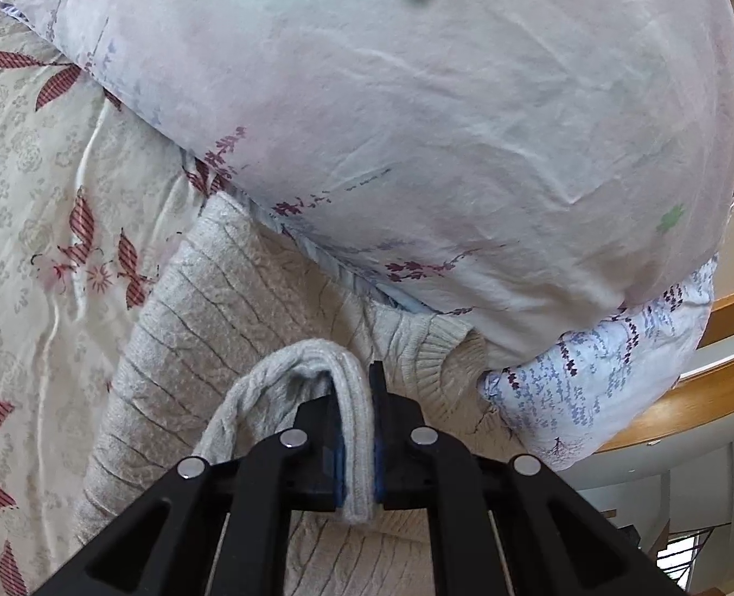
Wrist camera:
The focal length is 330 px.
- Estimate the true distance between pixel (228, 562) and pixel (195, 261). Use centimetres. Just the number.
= 9.6
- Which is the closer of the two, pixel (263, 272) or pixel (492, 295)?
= pixel (263, 272)
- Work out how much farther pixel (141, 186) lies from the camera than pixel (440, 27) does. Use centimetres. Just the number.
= 4.2
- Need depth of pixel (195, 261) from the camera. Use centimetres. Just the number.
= 10.6
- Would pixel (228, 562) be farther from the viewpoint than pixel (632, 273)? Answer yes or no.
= no
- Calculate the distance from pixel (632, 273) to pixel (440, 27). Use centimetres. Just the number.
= 19.4
